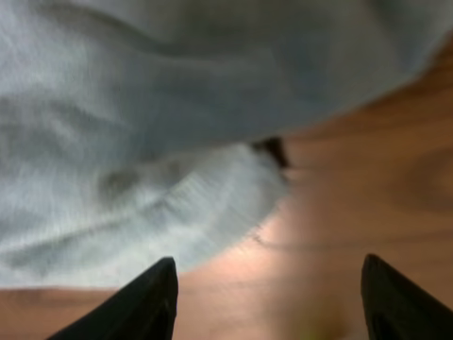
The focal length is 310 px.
alignment offset from the gripper's centerline to the cloth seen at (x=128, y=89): 6.2 centimeters to the left / 4.7 centimeters up.
fingertips to the cloth along approach axis: 6.7 centimeters.
